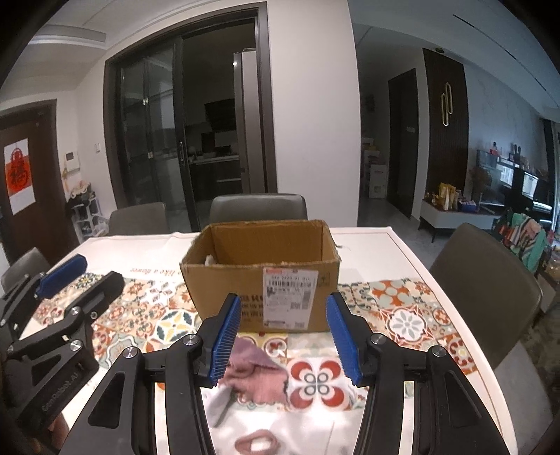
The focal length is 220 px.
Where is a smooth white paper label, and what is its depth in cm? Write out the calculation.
Location: (288, 289)
Endpoints: (263, 297), (313, 300)
Size in pixels = √((313 - 263)² + (300 - 297)²) = 50 px
Actual size ≈ 7.3 cm
Depth = focal length · actual size / size in pixels = 220 · 7.3 / 50 = 32.1 cm
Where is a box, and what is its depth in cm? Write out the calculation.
Location: (294, 254)
Endpoints: (259, 221), (261, 331)
Size in pixels = √((261 - 259)² + (331 - 221)²) = 110 px
Actual size ≈ 20.2 cm
Depth = focal length · actual size / size in pixels = 220 · 20.2 / 110 = 40.4 cm
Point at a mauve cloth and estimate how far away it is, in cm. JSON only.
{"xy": [251, 373], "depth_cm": 27.2}
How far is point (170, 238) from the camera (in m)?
0.731
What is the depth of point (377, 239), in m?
0.633
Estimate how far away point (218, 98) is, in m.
2.855
